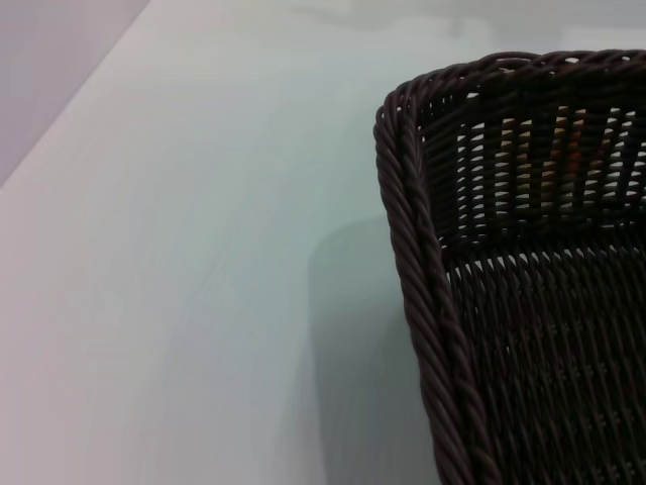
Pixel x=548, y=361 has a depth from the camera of 0.29m.
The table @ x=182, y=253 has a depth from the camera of 0.37m.
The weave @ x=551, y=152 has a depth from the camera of 0.31m.
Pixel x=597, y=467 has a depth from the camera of 0.26m.
